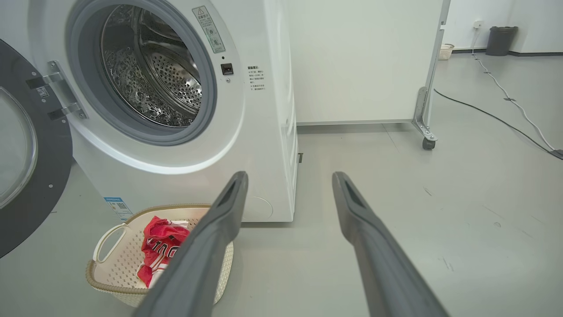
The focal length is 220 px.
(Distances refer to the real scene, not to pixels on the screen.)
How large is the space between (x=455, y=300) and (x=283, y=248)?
0.40 m

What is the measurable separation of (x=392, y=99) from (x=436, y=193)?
473 millimetres

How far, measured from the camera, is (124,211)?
0.68 m

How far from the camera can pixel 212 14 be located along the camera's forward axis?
14.51 inches

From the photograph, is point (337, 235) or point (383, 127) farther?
point (383, 127)

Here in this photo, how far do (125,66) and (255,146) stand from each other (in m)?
0.55

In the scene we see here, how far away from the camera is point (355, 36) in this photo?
861 millimetres

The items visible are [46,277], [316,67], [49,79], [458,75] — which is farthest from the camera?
[458,75]

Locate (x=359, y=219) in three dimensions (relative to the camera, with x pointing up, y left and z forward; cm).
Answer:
(-2.2, -2.8, 7.7)

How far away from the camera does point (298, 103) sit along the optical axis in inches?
41.41

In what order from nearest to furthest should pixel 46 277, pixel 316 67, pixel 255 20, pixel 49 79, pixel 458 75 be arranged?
pixel 255 20, pixel 49 79, pixel 46 277, pixel 316 67, pixel 458 75

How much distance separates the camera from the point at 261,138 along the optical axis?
0.48 metres

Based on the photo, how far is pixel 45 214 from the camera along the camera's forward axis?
1.396ft

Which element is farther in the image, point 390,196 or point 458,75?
point 458,75

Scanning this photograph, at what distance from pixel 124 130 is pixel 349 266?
2.137 feet

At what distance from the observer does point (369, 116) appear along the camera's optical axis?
105.4 cm

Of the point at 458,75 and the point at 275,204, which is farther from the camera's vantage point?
the point at 458,75

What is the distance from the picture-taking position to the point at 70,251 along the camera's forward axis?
65.4cm

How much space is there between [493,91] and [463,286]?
1.62 metres

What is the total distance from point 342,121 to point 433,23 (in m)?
0.51

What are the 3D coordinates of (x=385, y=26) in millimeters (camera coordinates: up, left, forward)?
(509, -406, 826)

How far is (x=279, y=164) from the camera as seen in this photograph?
1.694 ft

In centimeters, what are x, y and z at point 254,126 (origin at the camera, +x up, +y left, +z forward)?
(6.5, 5.6, 46.5)
